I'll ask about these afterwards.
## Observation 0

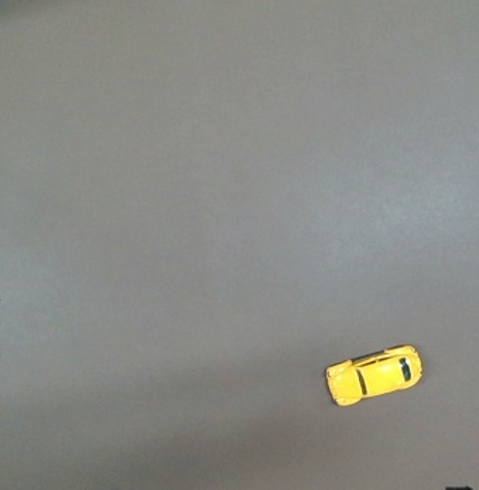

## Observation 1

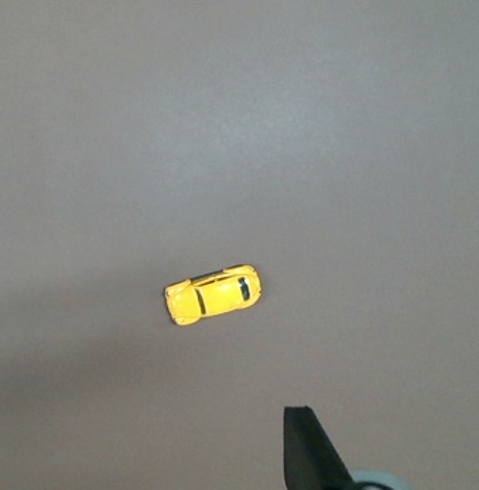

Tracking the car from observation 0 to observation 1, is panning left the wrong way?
no
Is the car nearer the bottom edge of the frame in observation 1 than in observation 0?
no
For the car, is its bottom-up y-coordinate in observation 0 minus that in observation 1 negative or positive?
negative
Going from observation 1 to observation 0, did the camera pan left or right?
left
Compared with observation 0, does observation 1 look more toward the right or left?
right
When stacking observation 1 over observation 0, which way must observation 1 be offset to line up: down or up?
down
